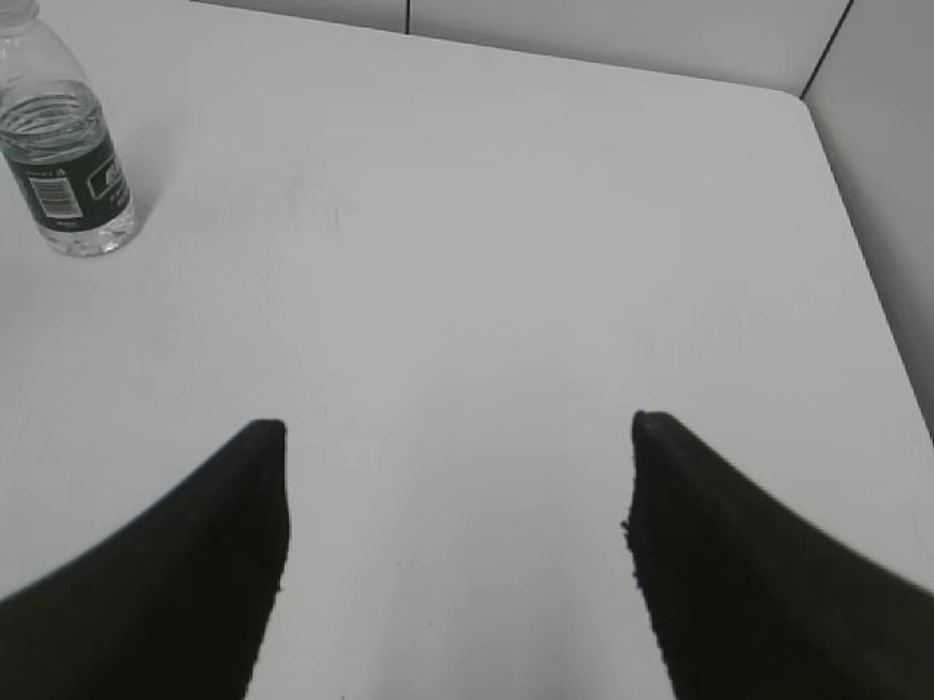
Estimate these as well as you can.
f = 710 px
lateral correction for the bottle seen at (56, 145):
left
the bottle seen at (56, 145) approach depth from fingertips:
0.308 metres
